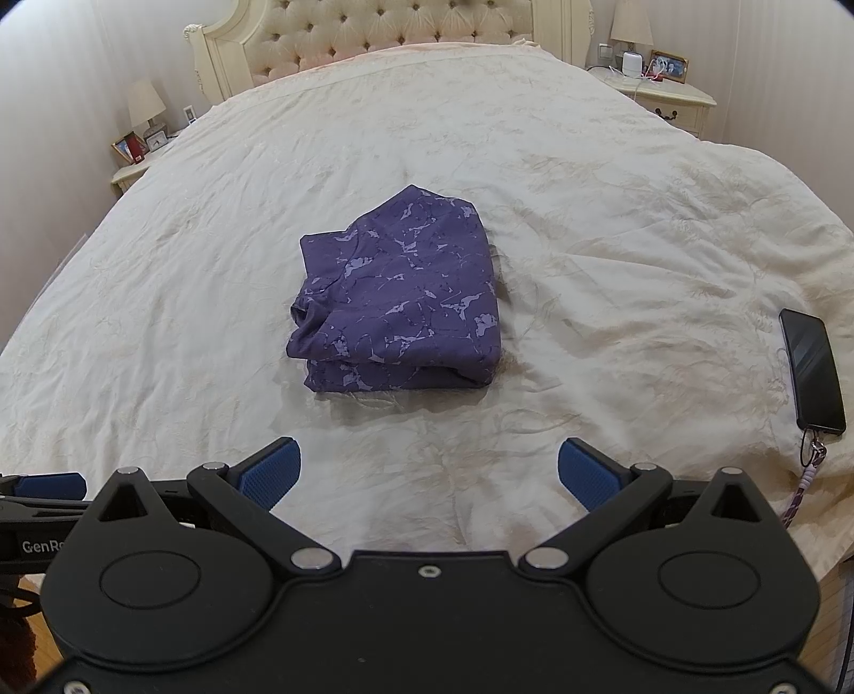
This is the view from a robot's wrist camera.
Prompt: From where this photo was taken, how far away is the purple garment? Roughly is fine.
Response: It's 0.39 meters away.

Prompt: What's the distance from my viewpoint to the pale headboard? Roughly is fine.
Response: Close to 1.15 meters.

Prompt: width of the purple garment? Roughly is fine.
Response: About 0.22 meters, judging by the image.

